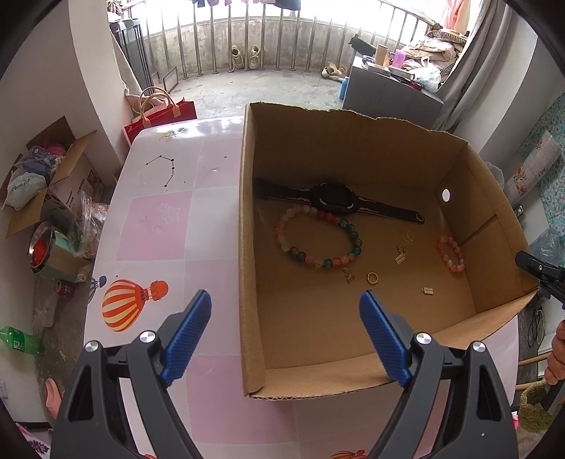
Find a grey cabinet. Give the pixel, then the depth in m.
<388, 92>, 0.846 m

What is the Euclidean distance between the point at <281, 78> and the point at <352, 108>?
0.843 m.

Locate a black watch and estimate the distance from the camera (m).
<335, 200>, 0.230 m

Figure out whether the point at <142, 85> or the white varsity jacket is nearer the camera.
Not in this picture.

